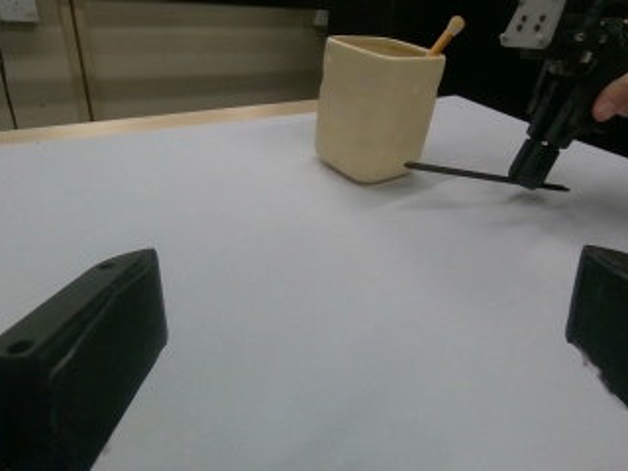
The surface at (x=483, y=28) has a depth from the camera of 109.0 cm.
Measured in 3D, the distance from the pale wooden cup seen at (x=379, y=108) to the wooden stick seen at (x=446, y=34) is 8.8 cm.
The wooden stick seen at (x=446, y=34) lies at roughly 34.8 cm from the camera.
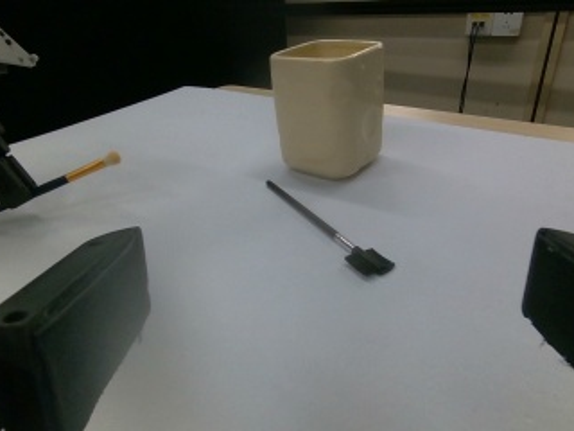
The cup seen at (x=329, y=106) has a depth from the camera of 32.0 cm.
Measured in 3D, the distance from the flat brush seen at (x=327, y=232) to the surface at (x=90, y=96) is 95.3 cm.
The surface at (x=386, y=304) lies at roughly 22.9 cm from the camera.
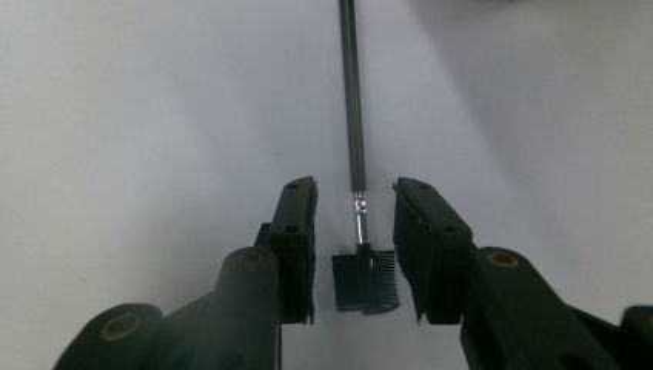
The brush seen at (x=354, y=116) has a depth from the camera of 12.9 cm.
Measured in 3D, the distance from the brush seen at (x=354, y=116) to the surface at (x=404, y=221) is 5.4 cm.
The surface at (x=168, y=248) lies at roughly 14.7 cm from the camera.
